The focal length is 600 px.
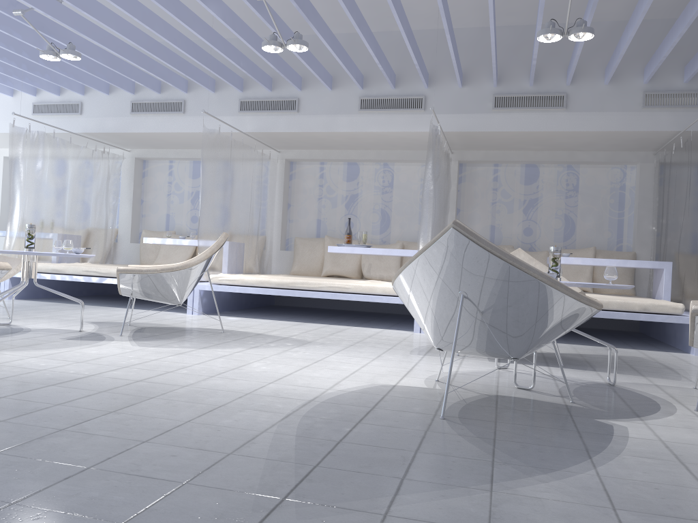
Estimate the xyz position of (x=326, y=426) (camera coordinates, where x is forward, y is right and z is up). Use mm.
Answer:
(2082, -76, -569)

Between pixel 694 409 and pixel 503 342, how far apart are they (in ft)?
3.30

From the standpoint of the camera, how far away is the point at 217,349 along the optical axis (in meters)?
3.69

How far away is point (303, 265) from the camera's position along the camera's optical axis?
7.50m

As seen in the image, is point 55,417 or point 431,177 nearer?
point 55,417

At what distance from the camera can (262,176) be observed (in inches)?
287

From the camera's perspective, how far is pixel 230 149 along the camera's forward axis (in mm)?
6421

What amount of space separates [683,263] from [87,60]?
618cm

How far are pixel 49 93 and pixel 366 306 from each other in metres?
4.74

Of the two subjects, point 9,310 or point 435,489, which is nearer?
point 435,489

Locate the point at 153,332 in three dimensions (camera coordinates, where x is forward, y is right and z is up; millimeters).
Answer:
(4341, -1402, -511)

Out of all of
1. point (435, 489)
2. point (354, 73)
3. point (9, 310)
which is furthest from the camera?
point (354, 73)

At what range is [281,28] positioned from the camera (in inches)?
200

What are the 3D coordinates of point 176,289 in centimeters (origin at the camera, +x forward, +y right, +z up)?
(418, -119, -20)

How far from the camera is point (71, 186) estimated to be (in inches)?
289

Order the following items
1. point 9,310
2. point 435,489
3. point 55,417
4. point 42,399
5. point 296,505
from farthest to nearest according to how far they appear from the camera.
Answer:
point 9,310, point 42,399, point 55,417, point 435,489, point 296,505

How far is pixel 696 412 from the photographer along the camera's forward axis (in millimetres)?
2640

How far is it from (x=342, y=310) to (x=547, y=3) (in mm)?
3966

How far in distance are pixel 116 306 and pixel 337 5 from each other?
12.4 feet

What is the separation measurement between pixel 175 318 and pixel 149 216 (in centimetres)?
350

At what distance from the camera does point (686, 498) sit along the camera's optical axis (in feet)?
5.18

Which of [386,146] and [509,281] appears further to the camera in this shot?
[386,146]

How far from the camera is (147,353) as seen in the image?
3.40 m
